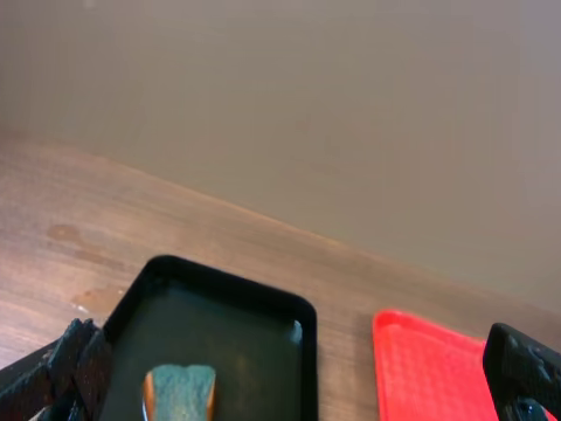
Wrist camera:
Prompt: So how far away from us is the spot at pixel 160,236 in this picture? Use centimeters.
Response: I'd estimate 50.3 cm.

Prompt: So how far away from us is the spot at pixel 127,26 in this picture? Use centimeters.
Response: I'd estimate 55.4 cm.

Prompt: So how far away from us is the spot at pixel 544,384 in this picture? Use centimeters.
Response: I'd estimate 6.9 cm.

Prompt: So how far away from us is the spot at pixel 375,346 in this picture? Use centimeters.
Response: I'd estimate 43.0 cm.

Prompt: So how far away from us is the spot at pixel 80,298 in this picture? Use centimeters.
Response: I'd estimate 37.5 cm.

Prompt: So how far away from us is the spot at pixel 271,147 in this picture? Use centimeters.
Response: I'd estimate 60.4 cm.

